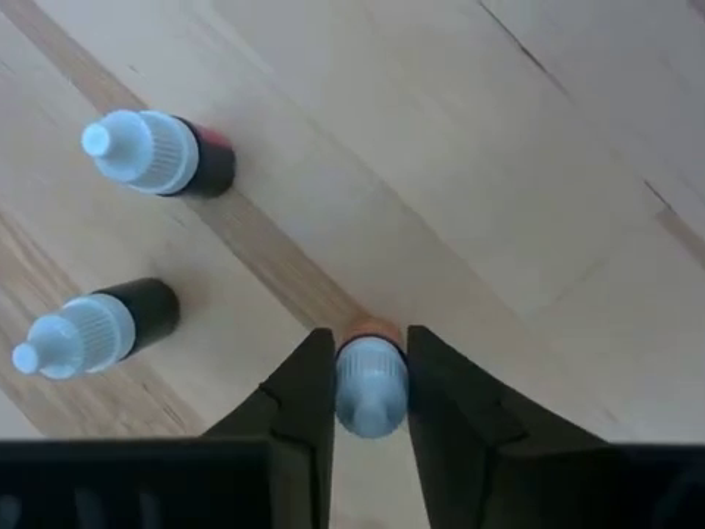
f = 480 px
depth of the spot at pixel [306, 140]
Roughly is fine. Reply in plain English.
129 mm.

What is the direct line distance between the spot at pixel [306, 140] and the spot at pixel [322, 181]? Roughly is fine. Reply in plain English.
I get 12 mm.

Give me the depth of the spot at pixel [434, 121]. Roughly is fine. Reply in plain English.
That's 124 mm.

Report the depth value at the spot at pixel [199, 332]. Roughly is fine. Reply in plain English.
About 140 mm.

What distance is the spot at pixel [282, 69] from the camera at? Roughly is fine. Reply in plain English.
Roughly 131 mm.

How far from the camera would you say the spot at pixel [414, 206] is? Roughly is fine. Reply in plain English.
I'd estimate 127 mm.

Give me the depth of the spot at pixel [669, 65]. Roughly is fine. Reply in plain English.
Somewhere near 117 mm.

